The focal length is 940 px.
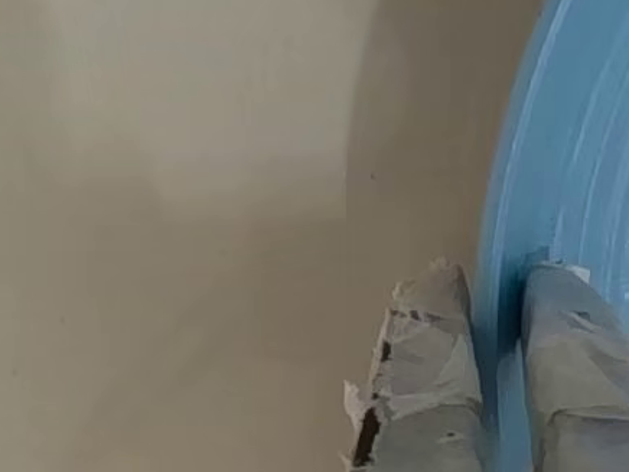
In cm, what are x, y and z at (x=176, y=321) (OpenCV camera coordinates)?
(-1.9, 1.2, 13.9)

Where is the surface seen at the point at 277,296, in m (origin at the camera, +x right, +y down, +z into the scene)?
(-0.005, 0.009, 0.136)

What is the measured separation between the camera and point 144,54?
12.8 cm

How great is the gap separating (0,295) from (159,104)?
3.7 centimetres

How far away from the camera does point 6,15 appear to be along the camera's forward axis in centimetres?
12.8

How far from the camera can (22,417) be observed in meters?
0.147

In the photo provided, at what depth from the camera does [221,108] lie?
129mm

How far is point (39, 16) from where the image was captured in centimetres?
12.7

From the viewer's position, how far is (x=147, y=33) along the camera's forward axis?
0.127 metres

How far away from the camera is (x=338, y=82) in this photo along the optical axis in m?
0.128

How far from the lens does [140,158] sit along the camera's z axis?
0.132 m

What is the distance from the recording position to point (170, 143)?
131 millimetres

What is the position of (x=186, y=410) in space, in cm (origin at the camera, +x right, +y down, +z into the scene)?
(-1.9, 2.6, 14.3)
